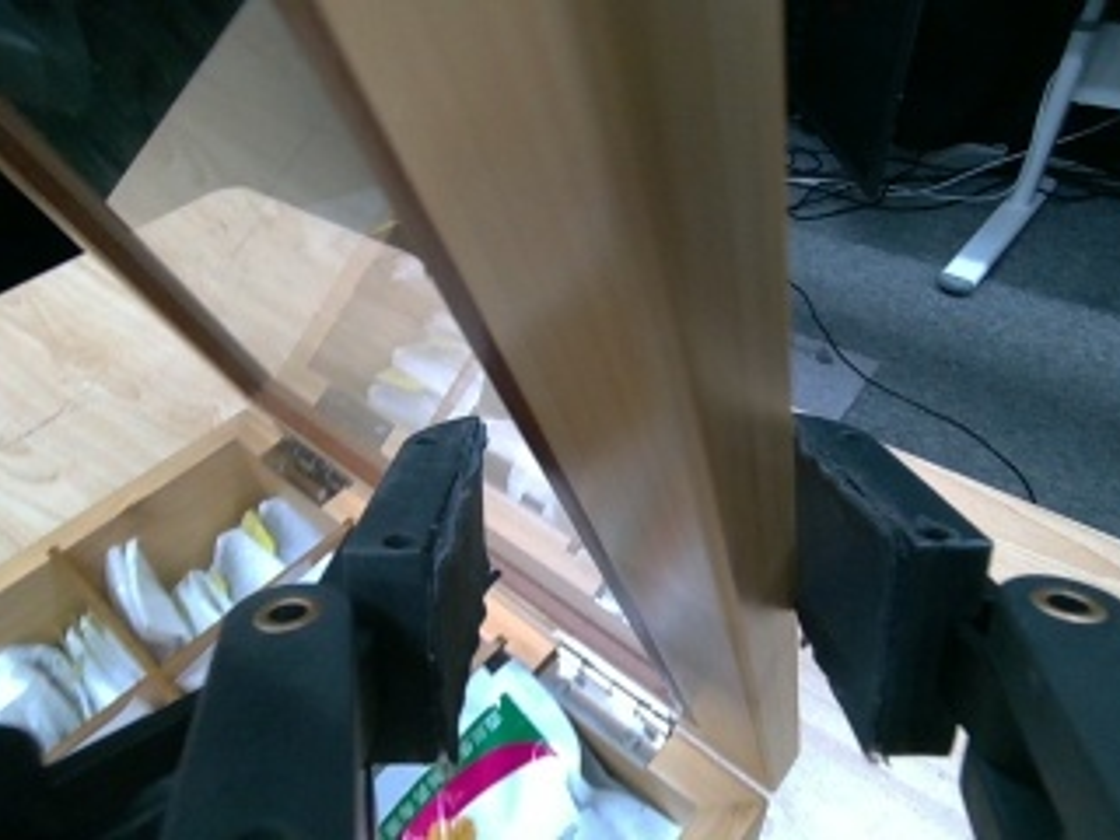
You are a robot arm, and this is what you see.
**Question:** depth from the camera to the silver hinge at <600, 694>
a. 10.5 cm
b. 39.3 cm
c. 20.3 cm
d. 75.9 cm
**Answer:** c

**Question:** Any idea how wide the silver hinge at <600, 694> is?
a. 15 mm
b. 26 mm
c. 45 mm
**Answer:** a

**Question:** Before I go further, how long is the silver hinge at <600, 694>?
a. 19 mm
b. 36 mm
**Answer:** b

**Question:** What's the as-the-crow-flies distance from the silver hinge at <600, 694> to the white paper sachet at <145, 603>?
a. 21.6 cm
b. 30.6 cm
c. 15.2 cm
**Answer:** c

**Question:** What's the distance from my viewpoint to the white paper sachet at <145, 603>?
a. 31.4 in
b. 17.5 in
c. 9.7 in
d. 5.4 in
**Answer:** c

